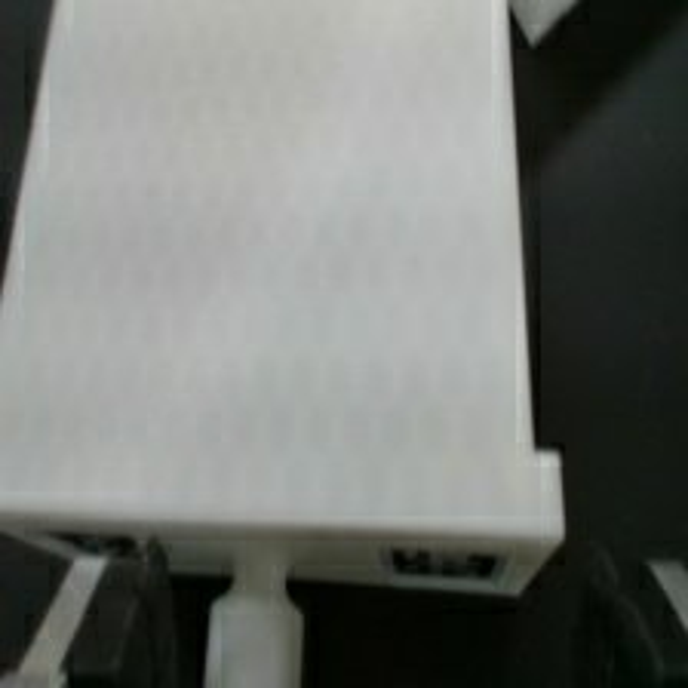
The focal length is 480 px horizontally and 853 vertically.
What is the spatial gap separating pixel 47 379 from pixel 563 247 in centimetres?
12.1

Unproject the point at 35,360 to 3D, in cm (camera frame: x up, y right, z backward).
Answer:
(-0.2, -6.2, -9.7)

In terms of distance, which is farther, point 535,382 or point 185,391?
point 535,382

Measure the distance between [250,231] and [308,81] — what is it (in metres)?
0.02

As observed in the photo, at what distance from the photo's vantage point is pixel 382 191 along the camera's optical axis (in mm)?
92

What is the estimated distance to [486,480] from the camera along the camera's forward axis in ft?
0.26

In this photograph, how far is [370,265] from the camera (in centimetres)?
9.0

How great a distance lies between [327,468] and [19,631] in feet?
0.34

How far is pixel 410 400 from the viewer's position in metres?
0.08

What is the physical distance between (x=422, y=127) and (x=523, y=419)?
36 millimetres

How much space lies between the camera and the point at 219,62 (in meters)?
0.10

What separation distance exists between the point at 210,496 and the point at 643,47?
0.13m

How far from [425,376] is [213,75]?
58mm

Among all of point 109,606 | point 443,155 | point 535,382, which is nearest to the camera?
point 109,606

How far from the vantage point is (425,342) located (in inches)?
3.36

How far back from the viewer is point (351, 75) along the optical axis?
0.10m

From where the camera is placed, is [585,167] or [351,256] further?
[585,167]

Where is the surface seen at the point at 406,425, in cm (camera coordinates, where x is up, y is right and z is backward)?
(-0.8, 1.0, -8.3)

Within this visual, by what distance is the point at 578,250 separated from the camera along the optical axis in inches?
4.99

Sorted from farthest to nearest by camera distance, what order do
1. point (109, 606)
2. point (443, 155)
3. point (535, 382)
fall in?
point (535, 382) > point (443, 155) > point (109, 606)

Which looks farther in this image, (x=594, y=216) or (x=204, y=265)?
(x=594, y=216)

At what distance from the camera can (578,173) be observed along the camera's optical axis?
13.1cm

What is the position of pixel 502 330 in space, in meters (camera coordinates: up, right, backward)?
(0.001, 0.026, -0.084)
